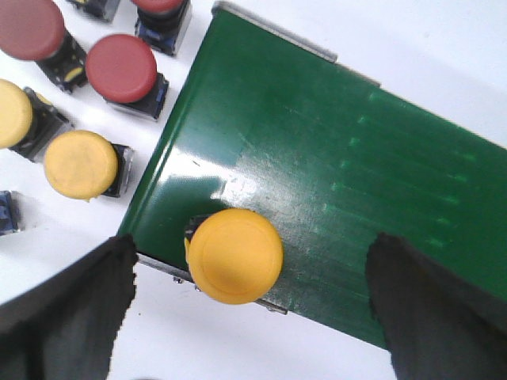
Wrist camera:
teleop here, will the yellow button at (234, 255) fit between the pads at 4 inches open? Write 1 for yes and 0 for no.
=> 1
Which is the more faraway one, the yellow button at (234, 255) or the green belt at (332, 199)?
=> the green belt
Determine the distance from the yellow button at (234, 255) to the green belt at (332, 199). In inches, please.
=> 3.5 inches
